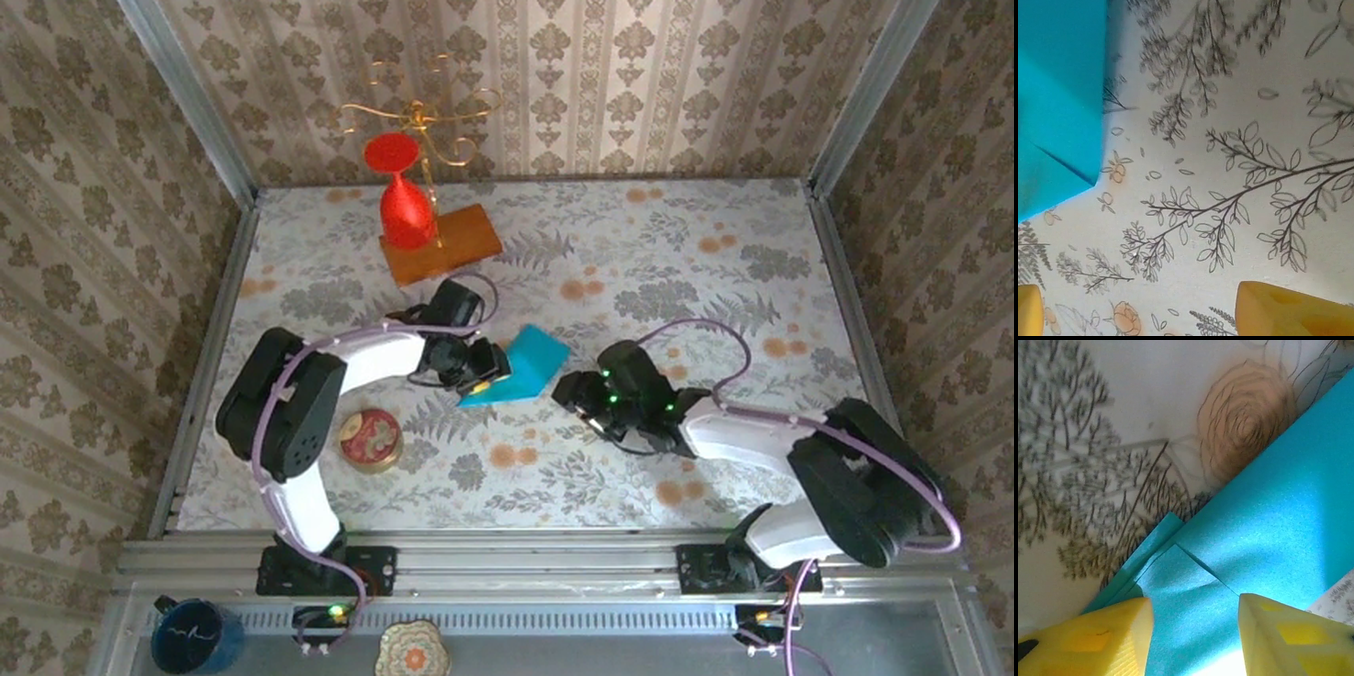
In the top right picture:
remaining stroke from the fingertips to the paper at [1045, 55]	89 millimeters
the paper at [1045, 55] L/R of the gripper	left
